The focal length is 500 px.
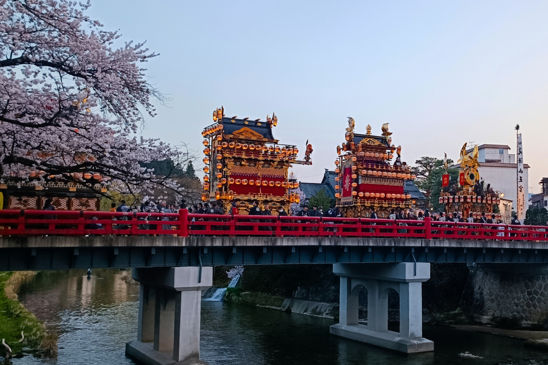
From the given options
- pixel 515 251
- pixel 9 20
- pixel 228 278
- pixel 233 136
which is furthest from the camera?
pixel 228 278

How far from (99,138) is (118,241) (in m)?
5.39

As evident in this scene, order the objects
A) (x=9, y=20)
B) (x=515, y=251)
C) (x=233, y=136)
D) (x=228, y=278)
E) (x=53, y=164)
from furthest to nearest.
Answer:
(x=228, y=278)
(x=233, y=136)
(x=515, y=251)
(x=53, y=164)
(x=9, y=20)

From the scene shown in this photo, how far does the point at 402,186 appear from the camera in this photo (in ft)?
147

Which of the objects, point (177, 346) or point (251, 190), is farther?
point (251, 190)

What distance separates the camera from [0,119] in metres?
14.8

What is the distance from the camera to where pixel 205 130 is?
4431cm

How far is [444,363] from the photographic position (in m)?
26.3

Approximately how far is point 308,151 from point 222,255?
24.8 metres

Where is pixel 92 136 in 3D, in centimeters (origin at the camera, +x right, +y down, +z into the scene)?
(-609, -154, 1677)

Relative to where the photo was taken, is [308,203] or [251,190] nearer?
[251,190]

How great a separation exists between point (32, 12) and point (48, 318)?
90.7 feet

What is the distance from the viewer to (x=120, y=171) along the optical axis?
54.9 feet

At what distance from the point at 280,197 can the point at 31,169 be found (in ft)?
92.2

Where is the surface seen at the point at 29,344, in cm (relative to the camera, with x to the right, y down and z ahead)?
(-1308, 866, 2678)

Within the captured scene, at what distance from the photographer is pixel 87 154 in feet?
71.6

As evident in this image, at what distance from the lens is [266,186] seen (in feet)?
144

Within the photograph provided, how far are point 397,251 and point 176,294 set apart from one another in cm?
1381

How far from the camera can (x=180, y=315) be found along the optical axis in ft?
72.7

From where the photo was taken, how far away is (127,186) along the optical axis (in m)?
16.9

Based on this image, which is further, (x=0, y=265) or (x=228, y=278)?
(x=228, y=278)

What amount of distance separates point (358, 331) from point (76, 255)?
18803 millimetres

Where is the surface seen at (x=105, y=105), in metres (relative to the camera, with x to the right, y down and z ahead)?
(-5.61, -2.58, 16.70)
